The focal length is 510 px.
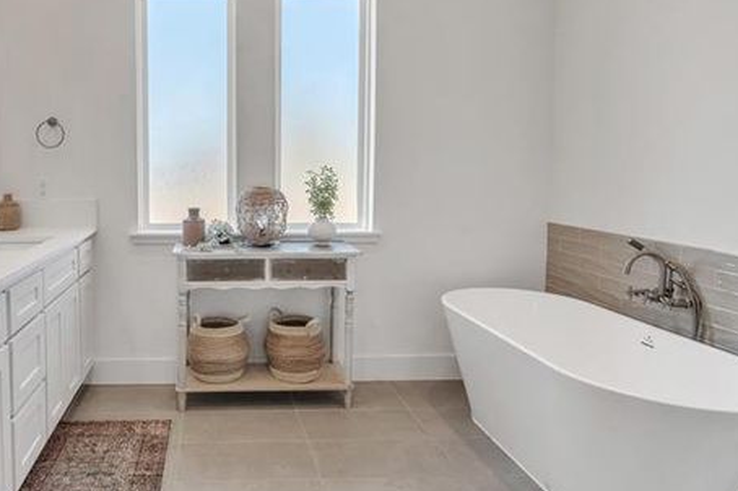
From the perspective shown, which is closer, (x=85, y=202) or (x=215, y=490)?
(x=215, y=490)

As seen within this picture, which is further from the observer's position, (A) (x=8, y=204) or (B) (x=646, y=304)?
(B) (x=646, y=304)

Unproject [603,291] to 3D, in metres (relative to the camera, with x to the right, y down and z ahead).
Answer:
(1.11, 0.21, 3.09)

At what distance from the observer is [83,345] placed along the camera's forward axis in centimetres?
250

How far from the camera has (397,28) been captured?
3040 millimetres

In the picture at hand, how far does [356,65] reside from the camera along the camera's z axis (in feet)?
10.1

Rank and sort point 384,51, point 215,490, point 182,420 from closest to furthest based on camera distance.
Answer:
point 215,490
point 182,420
point 384,51

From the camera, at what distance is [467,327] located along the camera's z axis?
2644mm

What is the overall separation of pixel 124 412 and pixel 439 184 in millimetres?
2199

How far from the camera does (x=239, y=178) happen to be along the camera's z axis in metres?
2.90

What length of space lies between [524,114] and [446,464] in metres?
2.02

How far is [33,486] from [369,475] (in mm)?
1379

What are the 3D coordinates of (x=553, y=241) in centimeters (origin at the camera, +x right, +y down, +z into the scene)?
(99, -6, 345)

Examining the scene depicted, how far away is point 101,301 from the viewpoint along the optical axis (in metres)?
2.72

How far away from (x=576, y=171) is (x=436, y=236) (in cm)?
83

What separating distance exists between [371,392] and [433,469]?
0.74 m

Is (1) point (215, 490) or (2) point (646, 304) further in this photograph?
(2) point (646, 304)

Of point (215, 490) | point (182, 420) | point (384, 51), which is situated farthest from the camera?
point (384, 51)

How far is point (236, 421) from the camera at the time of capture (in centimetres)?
260

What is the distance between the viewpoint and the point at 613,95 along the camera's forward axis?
2.98 meters

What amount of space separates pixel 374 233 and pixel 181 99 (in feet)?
4.56

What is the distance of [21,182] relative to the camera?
2460 millimetres

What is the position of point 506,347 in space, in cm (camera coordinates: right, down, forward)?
(50, 40, 241)
